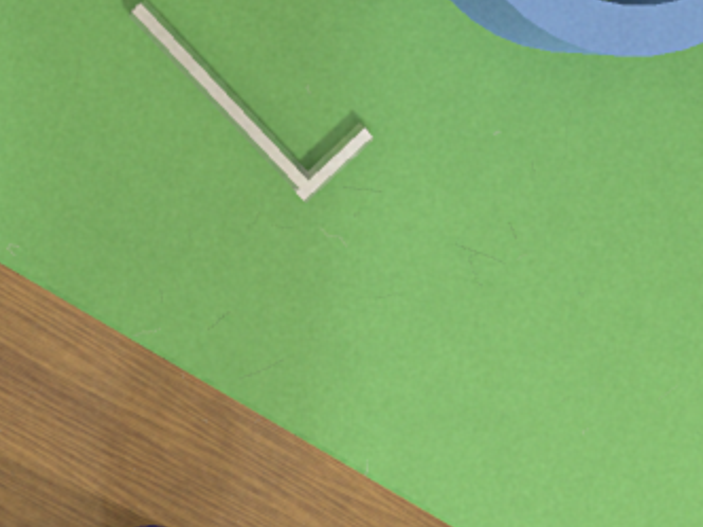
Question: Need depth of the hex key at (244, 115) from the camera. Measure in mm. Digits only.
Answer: 288

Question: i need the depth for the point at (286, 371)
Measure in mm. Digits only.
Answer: 311

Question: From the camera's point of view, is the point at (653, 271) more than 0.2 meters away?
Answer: yep

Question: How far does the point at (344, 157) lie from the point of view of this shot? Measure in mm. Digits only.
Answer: 295

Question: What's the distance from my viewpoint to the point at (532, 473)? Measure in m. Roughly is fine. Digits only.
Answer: 0.33

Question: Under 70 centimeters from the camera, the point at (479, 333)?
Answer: yep

